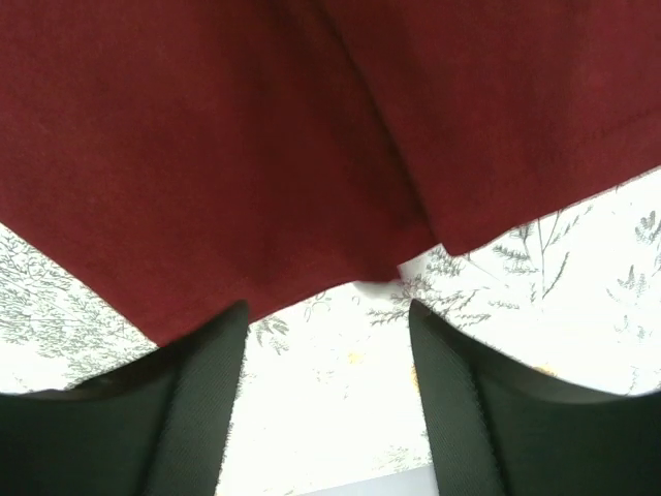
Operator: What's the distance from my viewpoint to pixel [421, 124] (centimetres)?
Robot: 12.4
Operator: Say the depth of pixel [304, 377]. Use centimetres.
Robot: 21.5
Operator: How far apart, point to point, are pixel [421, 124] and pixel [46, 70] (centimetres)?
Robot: 10.8
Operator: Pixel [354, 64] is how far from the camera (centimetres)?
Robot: 11.2
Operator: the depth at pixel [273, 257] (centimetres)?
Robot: 15.8
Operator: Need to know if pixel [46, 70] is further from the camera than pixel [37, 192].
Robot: No.
